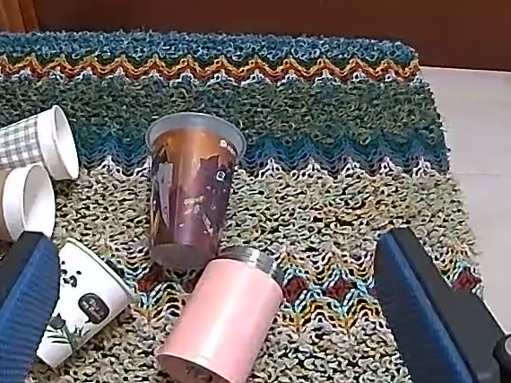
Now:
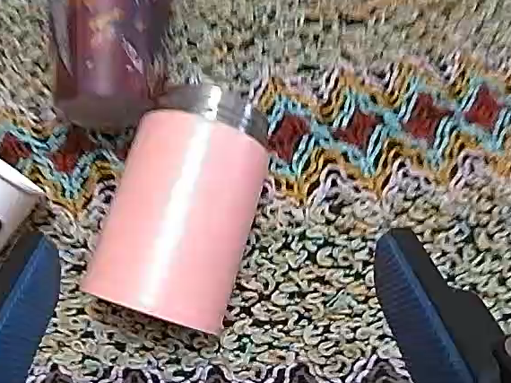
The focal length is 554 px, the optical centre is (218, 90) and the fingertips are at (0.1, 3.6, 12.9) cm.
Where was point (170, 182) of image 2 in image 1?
[222, 300]
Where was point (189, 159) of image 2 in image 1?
[236, 288]
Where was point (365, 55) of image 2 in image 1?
[349, 244]
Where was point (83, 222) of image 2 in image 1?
[154, 325]
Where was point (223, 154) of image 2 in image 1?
[257, 288]
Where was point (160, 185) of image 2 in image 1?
[217, 301]
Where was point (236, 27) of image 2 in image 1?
[268, 218]
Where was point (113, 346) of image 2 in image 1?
out of view
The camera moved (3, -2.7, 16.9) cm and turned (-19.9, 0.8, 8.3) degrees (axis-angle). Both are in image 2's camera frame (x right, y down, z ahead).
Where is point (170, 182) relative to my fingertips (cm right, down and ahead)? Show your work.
Same point in image 1: (222, 300)
Lens distortion: too large to triangulate
Depth ~ 23.9 cm
Right of the camera = (x - centre x) * depth / focal length = (170 - 218) * 23.9 / 554 = -2.1 cm
Down from the camera = (y - centre y) * depth / focal length = (182 - 90) * 23.9 / 554 = 4.0 cm
Offset = (right, down, depth) - fingertips = (-2.1, 4.0, 23.9) - (0.1, 3.6, 12.9) = (-2.2, 0.4, 11.0) cm
Between the fingers? no
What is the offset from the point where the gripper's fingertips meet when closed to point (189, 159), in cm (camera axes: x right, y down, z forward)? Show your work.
Same point in image 1: (236, 288)
Lens distortion: too large to triangulate
Depth ~ 24.2 cm
Right of the camera = (x - centre x) * depth / focal length = (189 - 218) * 24.2 / 554 = -1.3 cm
Down from the camera = (y - centre y) * depth / focal length = (159 - 90) * 24.2 / 554 = 3.0 cm
Offset = (right, down, depth) - fingertips = (-1.3, 3.0, 24.2) - (0.1, 3.6, 12.9) = (-1.4, -0.6, 11.3) cm
Between the fingers? no
